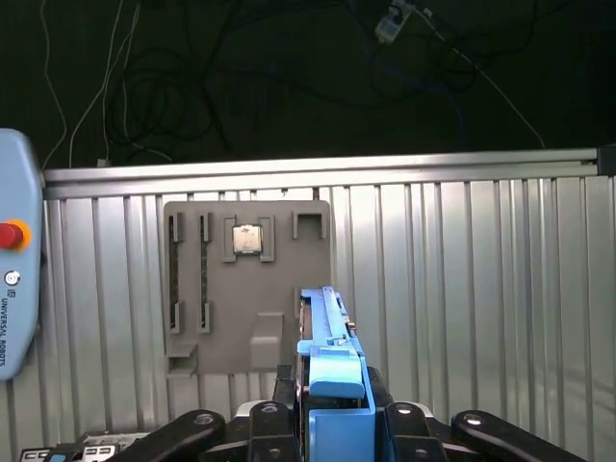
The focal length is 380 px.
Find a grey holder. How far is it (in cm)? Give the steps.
Location: (241, 259)
Endpoints: (247, 202), (247, 372)
Size in pixels = 372 - 202 = 170 px
Actual size: about 21.6 cm
Distance from the camera = focal length * actual size / size in pixels = 380 * 21.6 / 170 = 48.3 cm
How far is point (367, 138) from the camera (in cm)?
132.2
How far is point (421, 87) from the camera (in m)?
1.327
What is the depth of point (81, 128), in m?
1.289
